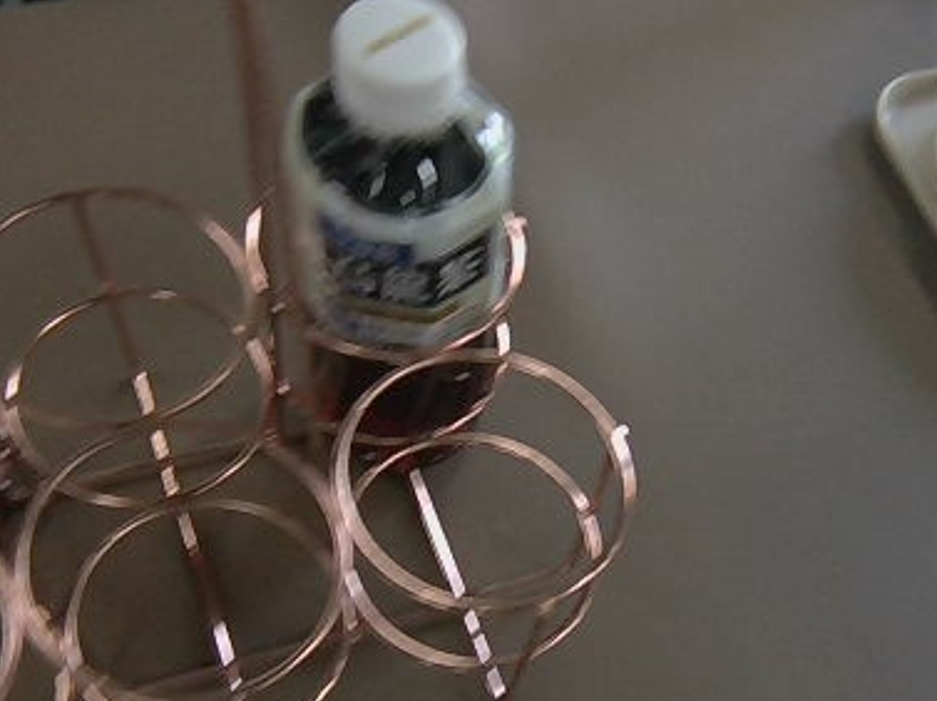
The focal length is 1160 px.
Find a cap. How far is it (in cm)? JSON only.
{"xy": [396, 41], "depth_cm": 33.5}
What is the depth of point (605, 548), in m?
0.474
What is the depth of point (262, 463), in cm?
46.2
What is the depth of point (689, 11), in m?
0.643
